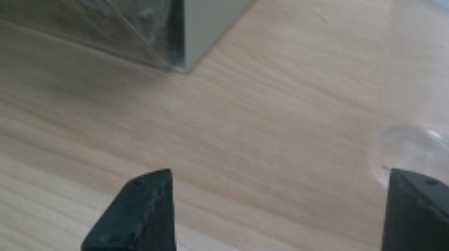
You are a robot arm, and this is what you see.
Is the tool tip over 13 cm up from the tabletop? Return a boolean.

false

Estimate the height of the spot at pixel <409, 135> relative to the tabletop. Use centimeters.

3.4

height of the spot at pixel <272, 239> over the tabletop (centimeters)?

0.0

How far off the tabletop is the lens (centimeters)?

15.6

